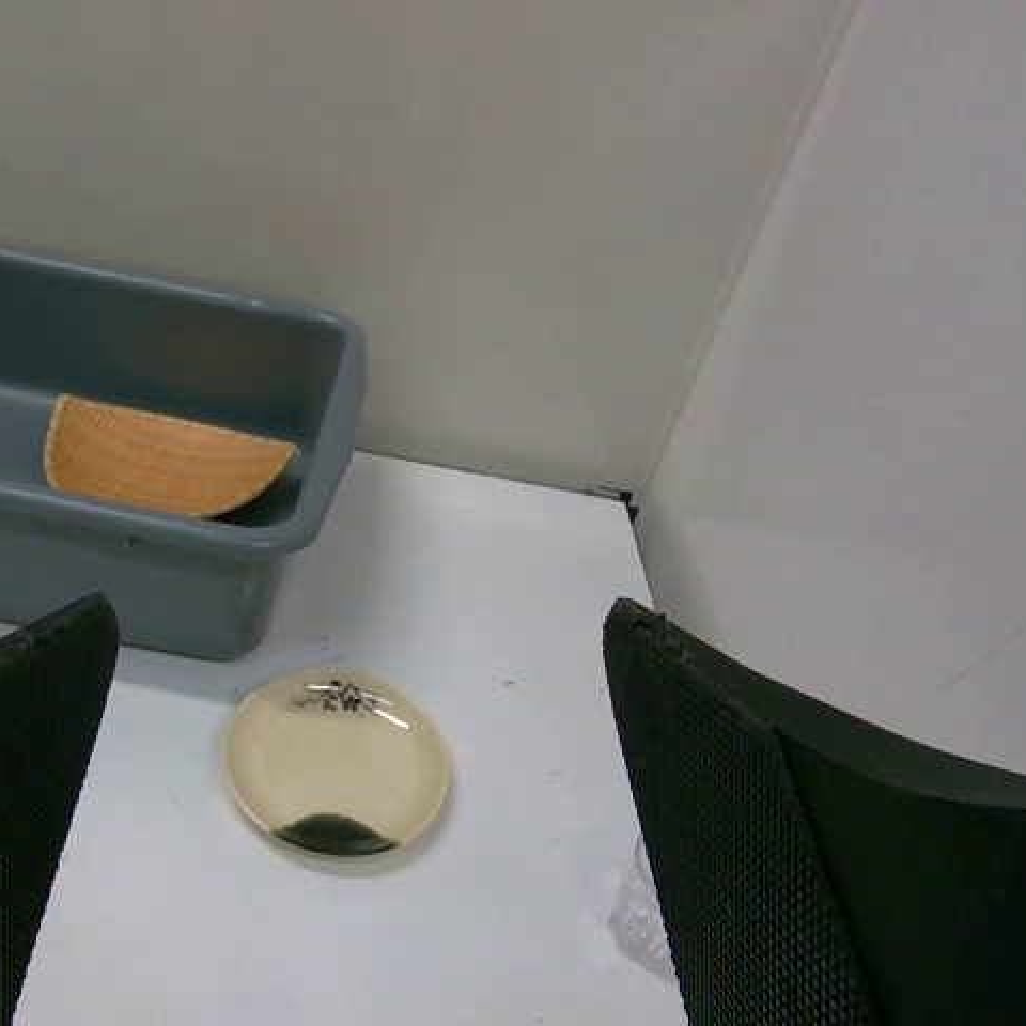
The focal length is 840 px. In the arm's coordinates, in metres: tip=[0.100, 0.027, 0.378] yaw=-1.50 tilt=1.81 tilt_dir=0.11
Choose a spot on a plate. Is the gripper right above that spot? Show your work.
Plate: at (334, 764)
Spot straight below the gripper: below the image
Error right in the image ≈ 0.024 m
Error up in the image ≈ 0.245 m
Image right, in the arm's axes = (cos(yaw), sin(yaw)) = (cos(-1.50), sin(-1.50)) = (0.071, -0.997)
Image up, in the arm's axes = (-sin(yaw), cos(yaw)) = (0.997, 0.071)
Move = error right × image right + error up × image up = 0.024 × (0.071, -0.997) + 0.245 × (0.997, 0.071) = (0.246, -0.007) m
Goal = tip + move = (0.100, 0.027) + (0.246, -0.007) = (0.346, 0.020) m
Distance to move = √(0.246² + (-0.007)²) = 0.246 m
Lined up (within 0.02 m)? 0.246 ≥ 0.02, so no
